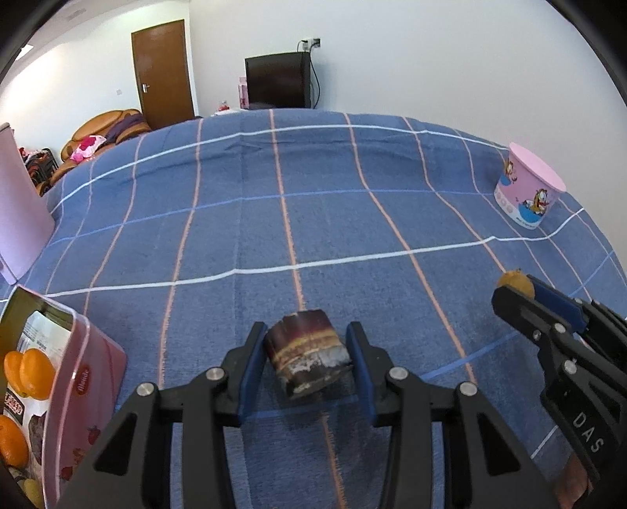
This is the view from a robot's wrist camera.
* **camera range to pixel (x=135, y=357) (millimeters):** 114
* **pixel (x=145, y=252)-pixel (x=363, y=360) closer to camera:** pixel (x=363, y=360)
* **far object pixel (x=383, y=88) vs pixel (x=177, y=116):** pixel (x=177, y=116)
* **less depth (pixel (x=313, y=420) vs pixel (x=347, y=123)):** pixel (x=313, y=420)
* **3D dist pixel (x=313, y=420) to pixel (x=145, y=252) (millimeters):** 182
